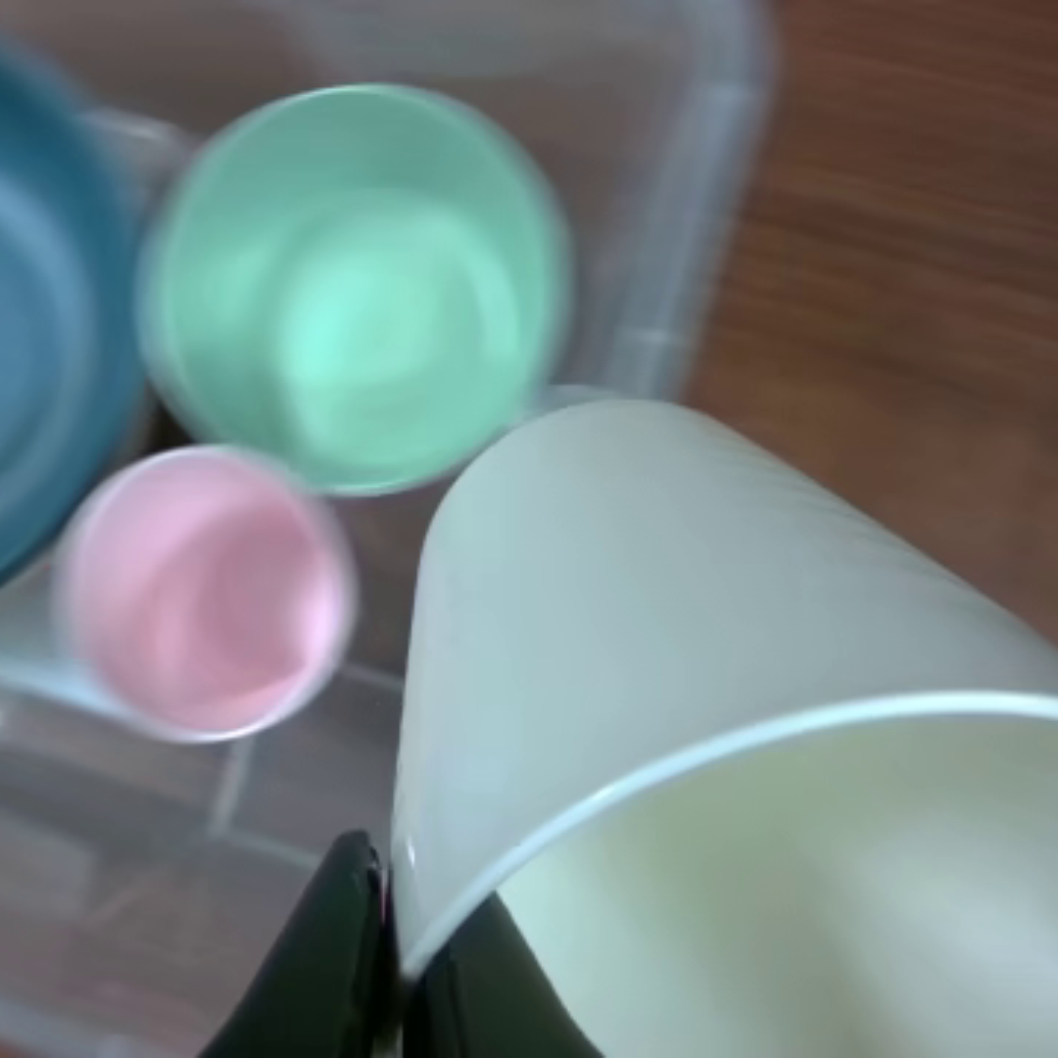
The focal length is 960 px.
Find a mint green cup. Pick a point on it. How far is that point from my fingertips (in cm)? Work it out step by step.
Where the fingertips would meet: pixel (415, 876), depth ~ 9.5 cm
Mint green cup: pixel (357, 260), depth ~ 32.3 cm
Forward = object depth - fingertip depth = 32.3 - 9.5 = 22.8 cm
Right of the fingertips ~ -2.0 cm
Down from the fingertips ~ -12.5 cm
Straight-line distance = sqrt(forward**2 + right**2 + down**2) = sqrt(22.8**2 + (-2.0)**2 + (-12.5)**2) = 26.1 cm
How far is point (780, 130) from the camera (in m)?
0.342
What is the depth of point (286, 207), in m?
0.316
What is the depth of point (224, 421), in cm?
28.9
